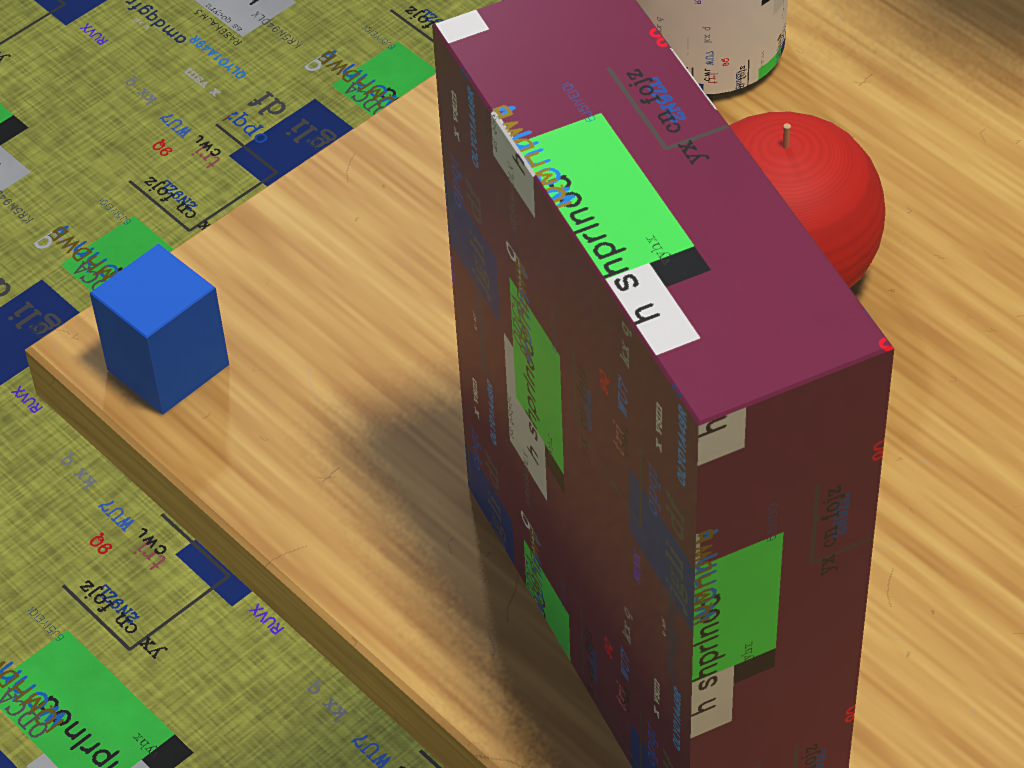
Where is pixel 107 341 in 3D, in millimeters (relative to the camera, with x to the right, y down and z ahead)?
(-146, -15, 1002)

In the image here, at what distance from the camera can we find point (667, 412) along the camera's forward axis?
2.396ft

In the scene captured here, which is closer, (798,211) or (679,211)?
(679,211)

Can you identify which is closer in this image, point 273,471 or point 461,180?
point 461,180

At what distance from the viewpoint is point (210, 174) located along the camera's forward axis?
2.29 metres

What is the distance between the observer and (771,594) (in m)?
0.79

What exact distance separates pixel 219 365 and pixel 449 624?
0.466 feet

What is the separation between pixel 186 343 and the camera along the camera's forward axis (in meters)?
0.99

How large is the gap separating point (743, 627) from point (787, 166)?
240 mm

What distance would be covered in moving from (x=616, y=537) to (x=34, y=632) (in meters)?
1.25

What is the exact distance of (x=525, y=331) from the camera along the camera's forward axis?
83.3 cm

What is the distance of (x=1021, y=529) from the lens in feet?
3.15

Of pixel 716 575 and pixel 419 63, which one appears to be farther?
pixel 419 63

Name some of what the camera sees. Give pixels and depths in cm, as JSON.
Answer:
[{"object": "block", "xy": [160, 328], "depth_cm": 97.5}]

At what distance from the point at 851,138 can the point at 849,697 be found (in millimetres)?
240

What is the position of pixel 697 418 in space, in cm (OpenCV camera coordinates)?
(4.7, 0.9, 71.1)

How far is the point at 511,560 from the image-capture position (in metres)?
0.96

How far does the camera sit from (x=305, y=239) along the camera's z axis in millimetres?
1058
